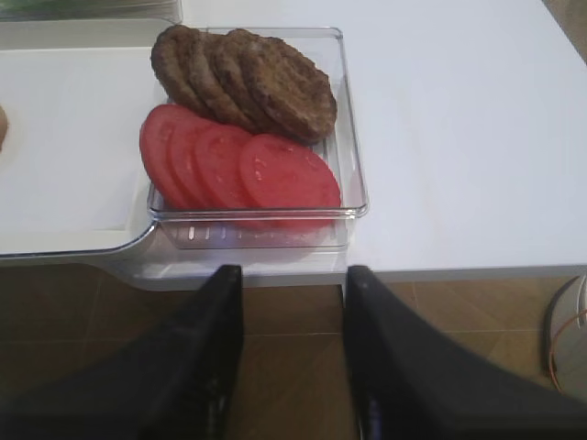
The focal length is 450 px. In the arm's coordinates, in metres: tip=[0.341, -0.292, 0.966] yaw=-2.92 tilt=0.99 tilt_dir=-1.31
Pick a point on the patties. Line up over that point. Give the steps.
Patties: pixel (249, 79)
Spot straight below the gripper: (308, 410)
Gap right in the picture: about -0.036 m
Gap up in the picture: about 0.203 m
Picture right, in the arm's axes = (cos(yaw), sin(yaw)) = (cos(-2.92), sin(-2.92)) = (-0.976, -0.220)
Picture up, in the arm's axes = (-sin(yaw), cos(yaw)) = (0.220, -0.976)
Move = gap right * picture right + gap up * picture up = -0.036 * (-0.976, -0.220) + 0.203 * (0.220, -0.976) = (0.080, -0.190) m
New position = tip + move = (0.341, -0.292) + (0.080, -0.190) = (0.421, -0.482) m
Length of the move = sqrt(0.080^2 + (-0.190)^2) = 0.206 m
Lined up to begin with (within 0.02 m)? 0.206 >= 0.02, so no
